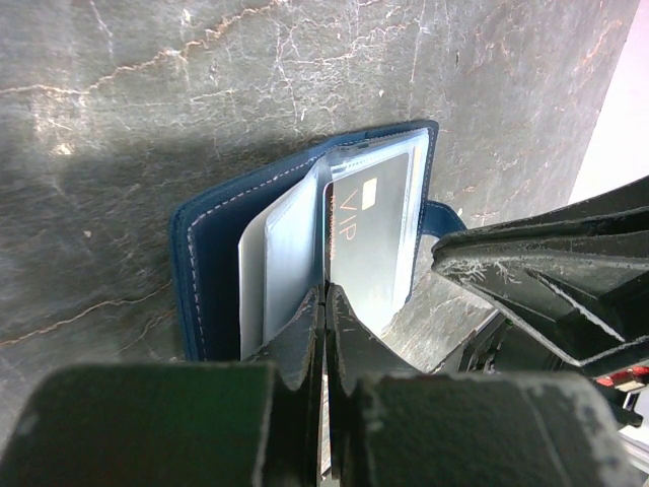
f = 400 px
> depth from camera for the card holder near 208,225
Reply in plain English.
Approximately 10.7 cm.
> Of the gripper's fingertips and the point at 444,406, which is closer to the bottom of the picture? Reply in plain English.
The point at 444,406 is nearer the bottom of the picture than the gripper's fingertips.
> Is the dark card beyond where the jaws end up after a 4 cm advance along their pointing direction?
No.
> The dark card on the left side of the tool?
No.
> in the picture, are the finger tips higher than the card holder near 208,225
No.
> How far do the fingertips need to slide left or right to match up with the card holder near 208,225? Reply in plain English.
Best guess: 3.1 cm left.
